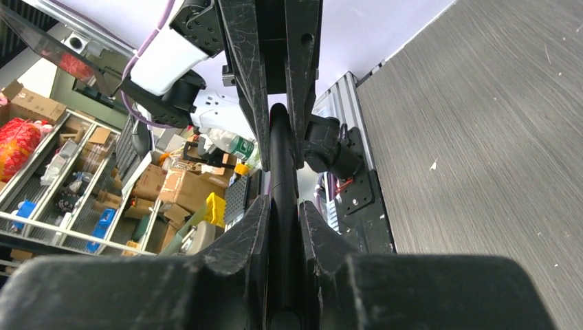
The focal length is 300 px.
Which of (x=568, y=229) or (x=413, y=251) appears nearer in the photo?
(x=568, y=229)

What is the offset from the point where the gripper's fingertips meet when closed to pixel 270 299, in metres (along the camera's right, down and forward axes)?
(-0.004, 0.024, -0.059)

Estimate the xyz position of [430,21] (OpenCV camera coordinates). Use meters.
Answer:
(0.302, -0.318, 0.648)

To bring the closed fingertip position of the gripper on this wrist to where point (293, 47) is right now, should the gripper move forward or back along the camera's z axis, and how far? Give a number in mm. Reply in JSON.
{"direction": "forward", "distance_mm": 37}

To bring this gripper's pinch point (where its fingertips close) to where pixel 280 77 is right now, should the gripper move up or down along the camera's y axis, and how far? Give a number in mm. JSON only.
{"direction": "up", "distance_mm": 87}

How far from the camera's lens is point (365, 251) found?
499 millimetres

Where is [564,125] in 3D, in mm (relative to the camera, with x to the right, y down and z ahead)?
(320, -48, 347)

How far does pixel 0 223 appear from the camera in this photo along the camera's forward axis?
2965mm

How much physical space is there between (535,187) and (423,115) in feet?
0.723

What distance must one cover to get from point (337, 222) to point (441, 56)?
371 mm

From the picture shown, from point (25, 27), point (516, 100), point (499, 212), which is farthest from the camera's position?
point (25, 27)

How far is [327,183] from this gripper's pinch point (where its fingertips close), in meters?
0.515

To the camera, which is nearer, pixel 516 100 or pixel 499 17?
pixel 516 100

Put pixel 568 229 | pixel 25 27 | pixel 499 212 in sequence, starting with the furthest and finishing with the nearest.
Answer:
1. pixel 25 27
2. pixel 499 212
3. pixel 568 229

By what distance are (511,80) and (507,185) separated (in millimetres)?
164

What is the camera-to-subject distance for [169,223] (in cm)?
338.6

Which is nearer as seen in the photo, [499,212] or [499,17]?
[499,212]

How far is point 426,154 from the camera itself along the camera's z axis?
1.597 ft

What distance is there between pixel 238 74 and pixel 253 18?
43 mm

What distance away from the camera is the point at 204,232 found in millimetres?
2475

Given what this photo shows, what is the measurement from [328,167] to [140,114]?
398 mm

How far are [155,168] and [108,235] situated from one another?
93.3 centimetres

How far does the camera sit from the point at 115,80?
0.767m

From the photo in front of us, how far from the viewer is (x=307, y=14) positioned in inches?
7.12

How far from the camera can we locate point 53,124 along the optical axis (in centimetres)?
342.4

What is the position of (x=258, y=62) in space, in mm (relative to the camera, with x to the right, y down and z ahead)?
(-22, -65, 187)

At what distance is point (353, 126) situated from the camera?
0.676m
